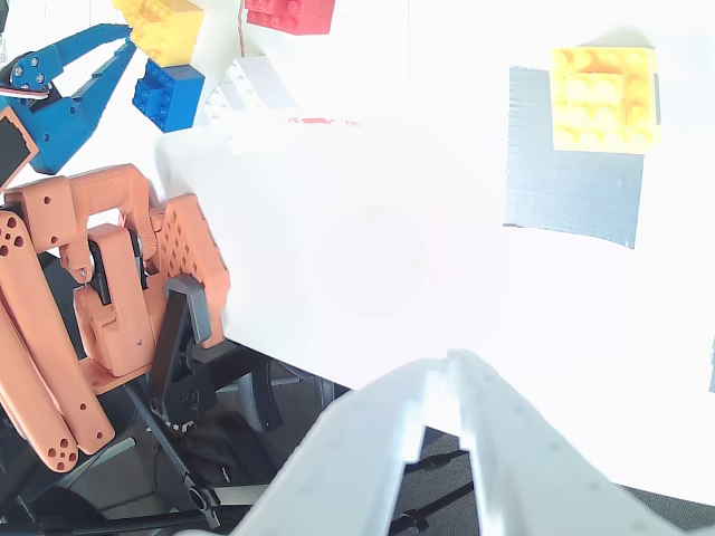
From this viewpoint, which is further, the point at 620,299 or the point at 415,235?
the point at 415,235

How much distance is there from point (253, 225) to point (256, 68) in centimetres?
8.5

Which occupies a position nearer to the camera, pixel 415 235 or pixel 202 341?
pixel 415 235

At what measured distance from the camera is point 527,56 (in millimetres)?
199

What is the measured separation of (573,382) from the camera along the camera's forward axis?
0.721 feet

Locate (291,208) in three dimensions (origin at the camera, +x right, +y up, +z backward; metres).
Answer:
(-0.048, 0.017, -0.287)

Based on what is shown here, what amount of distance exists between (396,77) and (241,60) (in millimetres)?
72

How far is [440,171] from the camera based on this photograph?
0.765 ft

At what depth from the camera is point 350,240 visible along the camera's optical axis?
0.270 metres

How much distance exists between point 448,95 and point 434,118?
11 mm

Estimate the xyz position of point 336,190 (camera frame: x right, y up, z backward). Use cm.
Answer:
(-2.4, 2.4, -26.7)

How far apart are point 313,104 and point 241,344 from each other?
0.512 feet

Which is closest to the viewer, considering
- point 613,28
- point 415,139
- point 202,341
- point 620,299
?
point 613,28

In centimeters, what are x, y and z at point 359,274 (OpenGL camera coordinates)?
(-1.5, -1.3, -27.2)

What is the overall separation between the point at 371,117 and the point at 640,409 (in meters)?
0.158

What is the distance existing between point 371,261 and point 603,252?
0.343 feet

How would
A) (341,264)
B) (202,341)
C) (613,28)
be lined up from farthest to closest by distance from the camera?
(202,341), (341,264), (613,28)

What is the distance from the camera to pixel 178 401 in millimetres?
323

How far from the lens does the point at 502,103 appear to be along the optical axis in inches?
8.28

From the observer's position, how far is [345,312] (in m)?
0.283

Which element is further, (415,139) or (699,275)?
(415,139)

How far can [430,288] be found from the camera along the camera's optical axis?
25.0 centimetres

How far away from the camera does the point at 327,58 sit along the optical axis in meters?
0.251
